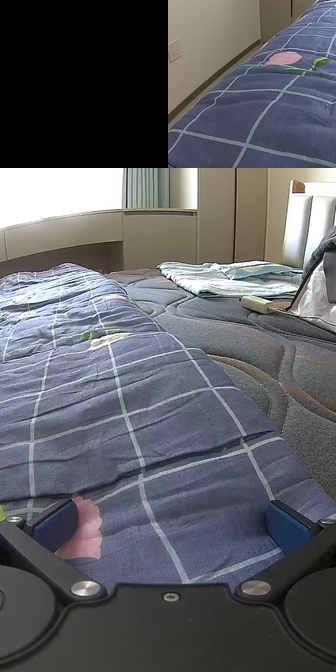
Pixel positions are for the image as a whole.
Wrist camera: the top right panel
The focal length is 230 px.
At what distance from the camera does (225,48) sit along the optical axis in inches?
56.57

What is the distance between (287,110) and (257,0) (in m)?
1.674

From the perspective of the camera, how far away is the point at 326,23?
443 mm

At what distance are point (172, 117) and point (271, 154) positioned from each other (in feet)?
3.363

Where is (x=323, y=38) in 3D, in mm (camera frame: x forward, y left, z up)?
(356, -114, 79)

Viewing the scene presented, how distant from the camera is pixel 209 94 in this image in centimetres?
23.8

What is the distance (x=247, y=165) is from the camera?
142 mm

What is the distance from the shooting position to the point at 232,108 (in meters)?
0.202

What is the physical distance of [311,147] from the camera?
5.83 inches

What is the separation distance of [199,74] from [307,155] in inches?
45.48

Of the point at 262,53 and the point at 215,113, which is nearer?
the point at 215,113

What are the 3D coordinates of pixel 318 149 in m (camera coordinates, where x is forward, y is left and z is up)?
(0.146, -0.046, -0.045)

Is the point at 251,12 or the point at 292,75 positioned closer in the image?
the point at 292,75

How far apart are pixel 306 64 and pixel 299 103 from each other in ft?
0.295

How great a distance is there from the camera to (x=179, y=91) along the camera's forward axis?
1122mm

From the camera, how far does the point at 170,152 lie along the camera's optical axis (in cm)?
17.1

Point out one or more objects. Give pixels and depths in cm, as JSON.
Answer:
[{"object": "checked quilt", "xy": [313, 129], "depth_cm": 16.2}]

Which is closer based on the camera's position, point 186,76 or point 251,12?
point 186,76
